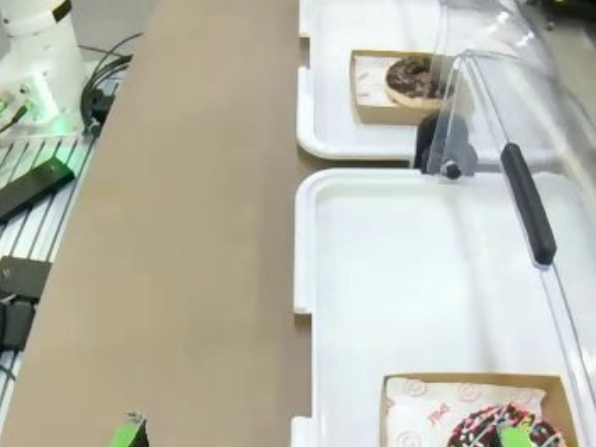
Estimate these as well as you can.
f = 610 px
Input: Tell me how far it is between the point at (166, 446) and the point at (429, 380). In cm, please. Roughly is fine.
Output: Approximately 21 centimeters
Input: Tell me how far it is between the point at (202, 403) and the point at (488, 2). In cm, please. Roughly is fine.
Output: Approximately 50 centimeters
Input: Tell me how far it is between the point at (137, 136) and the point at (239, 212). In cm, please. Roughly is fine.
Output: Approximately 19 centimeters
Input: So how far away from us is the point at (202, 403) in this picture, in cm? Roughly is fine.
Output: Approximately 47 centimeters
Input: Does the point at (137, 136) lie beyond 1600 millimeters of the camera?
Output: No
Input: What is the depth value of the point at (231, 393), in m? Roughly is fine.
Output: Approximately 0.48 meters
